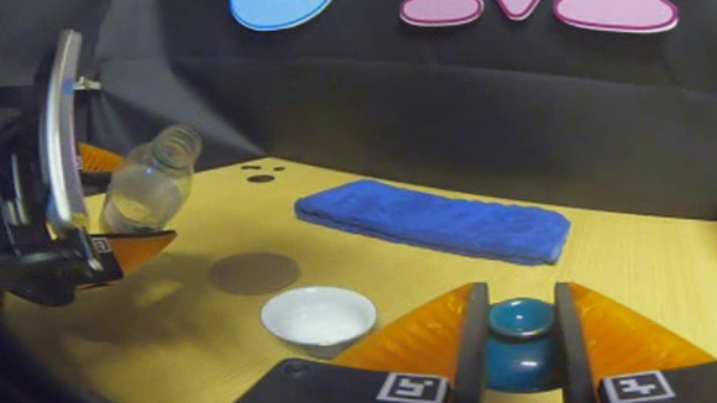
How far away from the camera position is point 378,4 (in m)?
0.493

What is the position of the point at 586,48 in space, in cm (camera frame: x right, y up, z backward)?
(26.1, 21.2, -35.3)

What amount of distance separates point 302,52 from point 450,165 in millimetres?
359

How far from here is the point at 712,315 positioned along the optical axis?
19.5cm

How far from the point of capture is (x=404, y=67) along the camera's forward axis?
0.522 meters

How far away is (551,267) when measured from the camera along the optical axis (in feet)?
1.122

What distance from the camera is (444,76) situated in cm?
49.1

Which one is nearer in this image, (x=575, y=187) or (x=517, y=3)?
(x=517, y=3)

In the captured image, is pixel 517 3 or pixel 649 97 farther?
pixel 517 3

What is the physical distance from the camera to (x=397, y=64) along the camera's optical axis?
0.526 meters

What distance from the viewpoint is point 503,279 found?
336 millimetres

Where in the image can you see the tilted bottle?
[150, 182]

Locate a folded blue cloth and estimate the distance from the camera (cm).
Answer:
[433,221], 45.9 cm

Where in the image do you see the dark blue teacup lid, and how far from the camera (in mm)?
[521,326], 113 mm

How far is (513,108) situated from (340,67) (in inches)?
11.88

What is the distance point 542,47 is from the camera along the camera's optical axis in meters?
0.387

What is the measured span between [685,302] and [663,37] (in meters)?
0.348

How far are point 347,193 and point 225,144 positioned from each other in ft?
1.390

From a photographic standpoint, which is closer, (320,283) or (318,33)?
(320,283)

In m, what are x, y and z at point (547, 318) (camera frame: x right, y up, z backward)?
(0.062, -0.049, -0.114)

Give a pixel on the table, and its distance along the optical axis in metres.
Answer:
(690, 307), 0.218 metres
